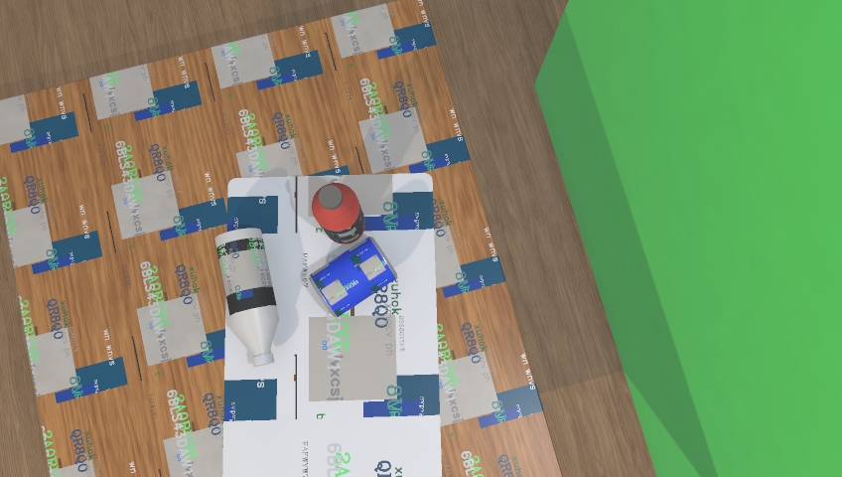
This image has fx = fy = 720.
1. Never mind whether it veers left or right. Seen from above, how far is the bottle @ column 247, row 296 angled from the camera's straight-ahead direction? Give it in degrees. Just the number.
14
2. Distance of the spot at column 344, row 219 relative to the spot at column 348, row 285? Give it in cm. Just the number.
11
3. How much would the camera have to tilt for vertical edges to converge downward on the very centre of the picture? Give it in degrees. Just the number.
10
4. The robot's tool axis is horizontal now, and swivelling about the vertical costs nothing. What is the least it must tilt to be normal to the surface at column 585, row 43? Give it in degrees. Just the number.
0
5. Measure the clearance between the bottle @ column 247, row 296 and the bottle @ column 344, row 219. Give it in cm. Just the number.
9
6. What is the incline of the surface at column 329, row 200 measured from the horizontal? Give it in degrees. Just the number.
1
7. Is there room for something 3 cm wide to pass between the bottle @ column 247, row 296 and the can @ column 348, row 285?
Yes
